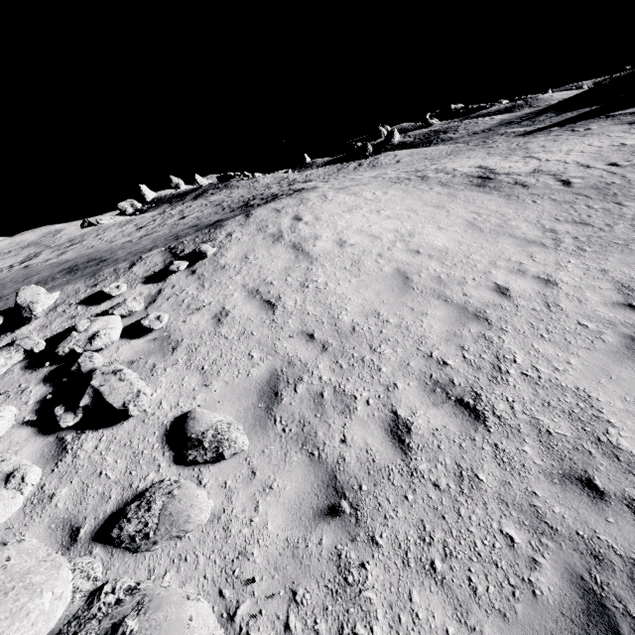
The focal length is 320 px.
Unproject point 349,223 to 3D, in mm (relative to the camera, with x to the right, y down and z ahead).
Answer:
(1033, -3004, 10172)

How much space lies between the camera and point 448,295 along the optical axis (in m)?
6.61

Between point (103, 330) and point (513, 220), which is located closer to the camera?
point (103, 330)

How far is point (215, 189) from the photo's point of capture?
123 feet

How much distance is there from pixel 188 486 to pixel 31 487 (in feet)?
6.60

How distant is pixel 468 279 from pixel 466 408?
357cm

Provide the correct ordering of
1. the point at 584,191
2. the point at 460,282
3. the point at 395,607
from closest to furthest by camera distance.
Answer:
the point at 395,607
the point at 460,282
the point at 584,191

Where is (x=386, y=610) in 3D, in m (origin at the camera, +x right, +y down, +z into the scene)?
(0.64, 2.72, 2.95)

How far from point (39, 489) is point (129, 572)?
73.5 inches

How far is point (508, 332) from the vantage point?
557 cm

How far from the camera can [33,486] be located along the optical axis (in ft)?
13.2

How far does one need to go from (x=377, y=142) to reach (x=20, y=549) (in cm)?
8423

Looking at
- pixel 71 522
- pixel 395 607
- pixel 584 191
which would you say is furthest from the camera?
pixel 584 191

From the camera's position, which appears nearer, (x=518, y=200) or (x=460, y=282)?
(x=460, y=282)

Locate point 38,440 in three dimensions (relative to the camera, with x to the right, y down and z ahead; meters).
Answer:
(-4.15, 1.82, 4.71)

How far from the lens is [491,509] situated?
348 cm

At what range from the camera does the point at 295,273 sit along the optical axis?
7828mm

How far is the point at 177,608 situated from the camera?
293 centimetres

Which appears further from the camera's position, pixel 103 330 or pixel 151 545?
pixel 103 330

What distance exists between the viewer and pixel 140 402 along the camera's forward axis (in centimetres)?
475

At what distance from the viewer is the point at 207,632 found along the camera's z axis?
2.81 meters

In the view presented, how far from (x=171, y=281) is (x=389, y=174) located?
1961 centimetres

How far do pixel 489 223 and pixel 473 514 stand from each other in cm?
881
